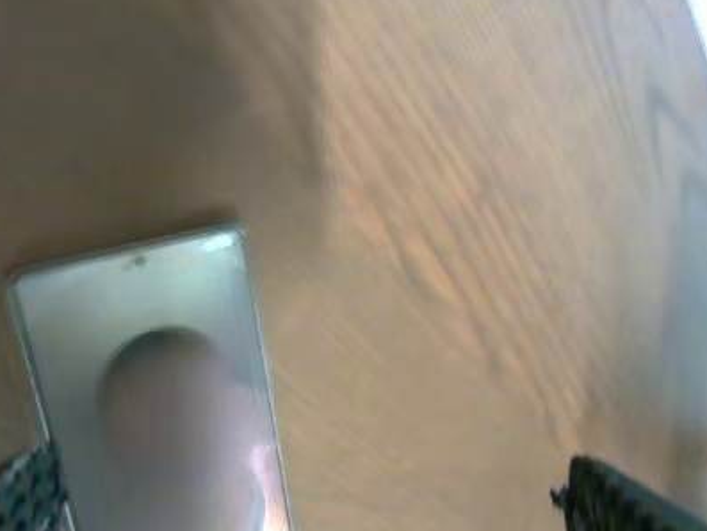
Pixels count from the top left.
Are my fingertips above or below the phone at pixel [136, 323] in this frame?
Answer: Below.
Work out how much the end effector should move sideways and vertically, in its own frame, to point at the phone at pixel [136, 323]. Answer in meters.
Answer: Left 0.059 metres; down 0.020 metres.
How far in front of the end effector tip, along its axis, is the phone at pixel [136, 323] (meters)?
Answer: ~0.088 metres.
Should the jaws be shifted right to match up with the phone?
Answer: No.
